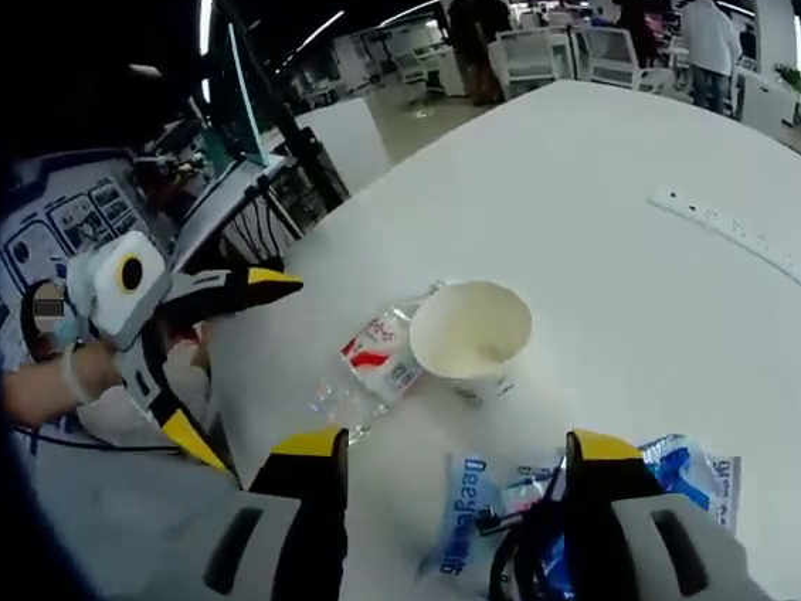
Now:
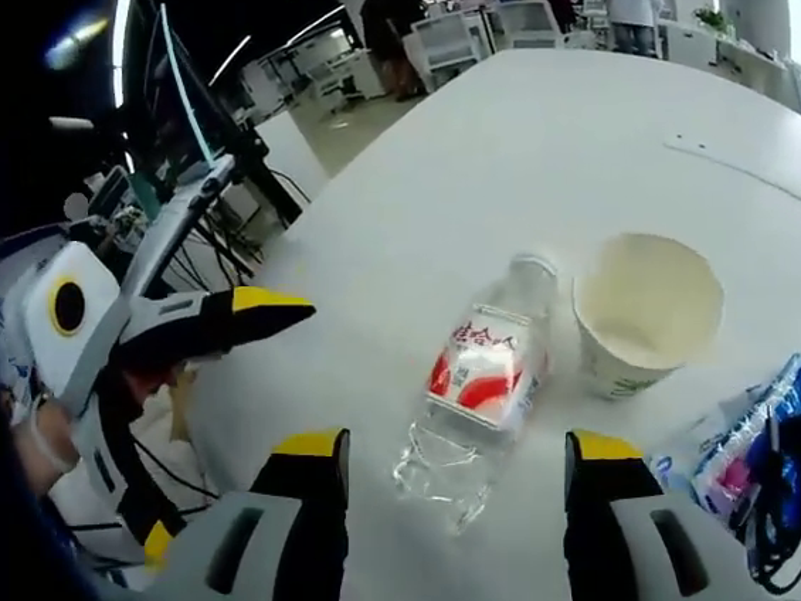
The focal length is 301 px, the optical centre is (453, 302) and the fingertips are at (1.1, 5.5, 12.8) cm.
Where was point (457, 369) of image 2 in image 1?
[357, 344]
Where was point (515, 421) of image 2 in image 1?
[384, 388]
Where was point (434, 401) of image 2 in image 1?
[342, 362]
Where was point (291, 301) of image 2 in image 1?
[289, 278]
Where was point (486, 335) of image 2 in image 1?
[381, 327]
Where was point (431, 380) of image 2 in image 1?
[345, 348]
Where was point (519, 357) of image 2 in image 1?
[392, 347]
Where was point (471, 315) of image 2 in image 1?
[382, 313]
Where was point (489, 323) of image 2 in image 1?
[388, 321]
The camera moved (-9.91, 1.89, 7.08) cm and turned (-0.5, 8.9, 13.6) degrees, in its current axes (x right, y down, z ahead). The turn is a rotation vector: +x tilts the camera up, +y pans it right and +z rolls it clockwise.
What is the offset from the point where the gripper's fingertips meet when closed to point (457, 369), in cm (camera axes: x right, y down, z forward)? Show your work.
Same point in image 1: (357, 344)
Lens distortion: small
With the camera's turn undone = (357, 344) rotated by (0.5, -8.9, -13.6) degrees = (316, 372)
Disparity in x = 316 - 457 = -141 px
Pixels from centre = 316 - 453 = -137 px
Depth = (focal length * move right - pixels from centre * move ahead) / disparity = (301 * (-9.91) - (-137) * 7.08) / (-141) = (-2982.91 - (-969.96)) / (-141) = -2012.95 / (-141) = 14.3 cm
Right of the camera = (x - centre x) * depth / focal length = (457 - 453) * 14.3 / 301 = 0.2 cm
Down from the camera = (y - centre y) * depth / focal length = (369 - 302) * 14.3 / 301 = 3.2 cm
From the fingertips = (right, down, depth) - fingertips = (0.2, 3.2, 14.3) - (1.1, 5.5, 12.8) = (-0.9, -2.3, 1.5) cm
Between the fingers? no
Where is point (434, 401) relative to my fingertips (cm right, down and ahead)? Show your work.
Same point in image 1: (342, 362)
Lens distortion: too large to triangulate
Depth: about 13.6 cm
Right of the camera: about -0.9 cm
Down from the camera: about 4.7 cm
From the fingertips = (right, down, depth) - fingertips = (-0.9, 4.7, 13.6) - (1.1, 5.5, 12.8) = (-2.0, -0.8, 0.8) cm
Between the fingers? maybe
